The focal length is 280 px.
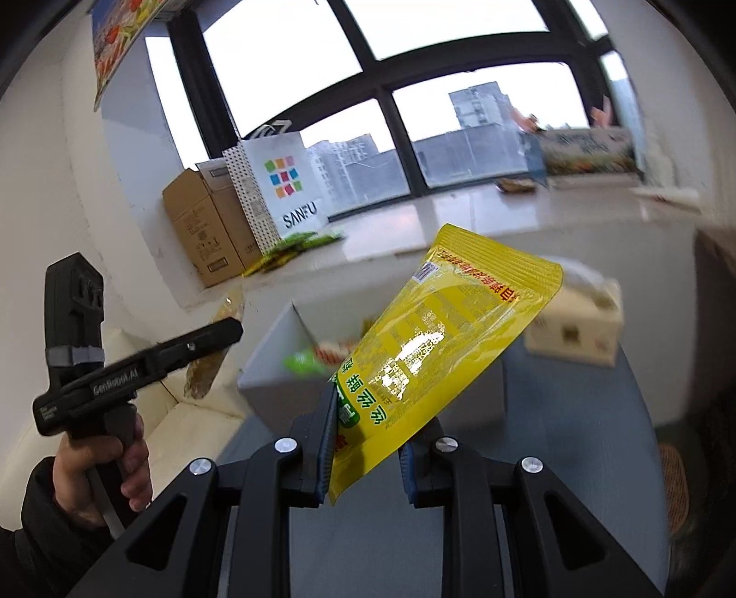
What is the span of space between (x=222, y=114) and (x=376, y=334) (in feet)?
4.58

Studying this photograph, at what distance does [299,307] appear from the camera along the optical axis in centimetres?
47.1

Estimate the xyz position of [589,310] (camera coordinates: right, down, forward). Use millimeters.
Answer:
(258, 8, 256)

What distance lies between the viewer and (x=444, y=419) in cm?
27.8

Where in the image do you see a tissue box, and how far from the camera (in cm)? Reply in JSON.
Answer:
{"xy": [576, 322], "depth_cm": 26.9}

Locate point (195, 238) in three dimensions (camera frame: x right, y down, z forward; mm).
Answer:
(-570, -211, 806)

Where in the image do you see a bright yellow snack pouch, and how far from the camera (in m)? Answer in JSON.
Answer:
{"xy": [442, 350], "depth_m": 0.093}

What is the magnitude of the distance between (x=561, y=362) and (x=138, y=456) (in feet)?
1.50

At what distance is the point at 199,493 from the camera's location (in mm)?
49

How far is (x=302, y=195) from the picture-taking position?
96.5 cm

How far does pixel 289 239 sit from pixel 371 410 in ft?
2.27

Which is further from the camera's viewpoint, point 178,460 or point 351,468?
point 178,460

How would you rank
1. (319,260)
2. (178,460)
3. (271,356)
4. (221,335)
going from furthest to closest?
(178,460) → (319,260) → (271,356) → (221,335)

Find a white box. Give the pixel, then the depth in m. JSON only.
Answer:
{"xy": [275, 364], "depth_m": 0.376}

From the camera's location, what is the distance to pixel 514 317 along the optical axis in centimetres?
8.2

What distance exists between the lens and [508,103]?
690 millimetres

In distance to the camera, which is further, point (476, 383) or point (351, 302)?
point (351, 302)

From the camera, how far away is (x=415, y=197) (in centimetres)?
95.9

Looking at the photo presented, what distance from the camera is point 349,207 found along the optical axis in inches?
43.18

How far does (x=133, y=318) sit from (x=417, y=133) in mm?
1474
